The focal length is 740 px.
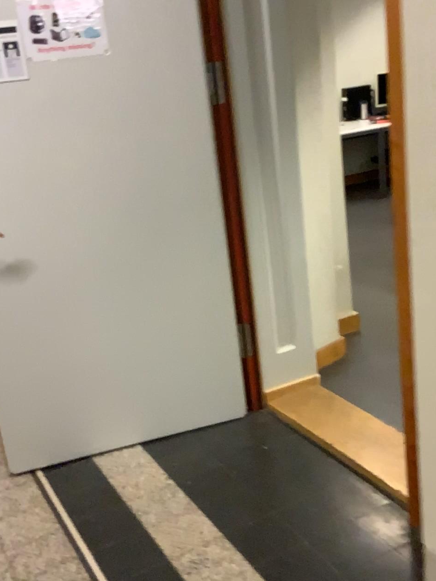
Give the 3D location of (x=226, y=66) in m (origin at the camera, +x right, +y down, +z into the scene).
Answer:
(0.03, -0.89, 2.95)

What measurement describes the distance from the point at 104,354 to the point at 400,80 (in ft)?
5.97

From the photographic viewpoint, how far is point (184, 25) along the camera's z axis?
282cm

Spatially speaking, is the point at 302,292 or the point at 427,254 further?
the point at 302,292

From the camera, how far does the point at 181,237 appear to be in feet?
9.92

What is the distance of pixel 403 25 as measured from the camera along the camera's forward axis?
1.54 m

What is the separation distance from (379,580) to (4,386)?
1.60m

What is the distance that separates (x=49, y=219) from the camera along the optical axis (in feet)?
9.38

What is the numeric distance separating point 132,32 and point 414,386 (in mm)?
1742

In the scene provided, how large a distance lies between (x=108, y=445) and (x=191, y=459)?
388mm

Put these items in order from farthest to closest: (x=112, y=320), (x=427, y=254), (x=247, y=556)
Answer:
(x=112, y=320), (x=247, y=556), (x=427, y=254)

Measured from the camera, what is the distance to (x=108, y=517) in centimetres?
269

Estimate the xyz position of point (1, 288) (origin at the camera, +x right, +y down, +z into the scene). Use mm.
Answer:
(-833, -6, 2888)

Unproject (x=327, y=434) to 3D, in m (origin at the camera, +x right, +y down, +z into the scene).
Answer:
(0.44, 0.59, 3.01)

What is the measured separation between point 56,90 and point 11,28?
0.26 metres

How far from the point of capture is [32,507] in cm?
282

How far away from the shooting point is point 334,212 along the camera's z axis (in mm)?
3780

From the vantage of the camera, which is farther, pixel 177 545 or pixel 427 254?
pixel 177 545

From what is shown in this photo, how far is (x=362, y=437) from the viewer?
2.96m

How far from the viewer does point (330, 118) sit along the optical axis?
364 centimetres

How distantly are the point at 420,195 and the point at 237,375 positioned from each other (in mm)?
1850

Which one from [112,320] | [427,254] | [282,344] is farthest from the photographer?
[282,344]
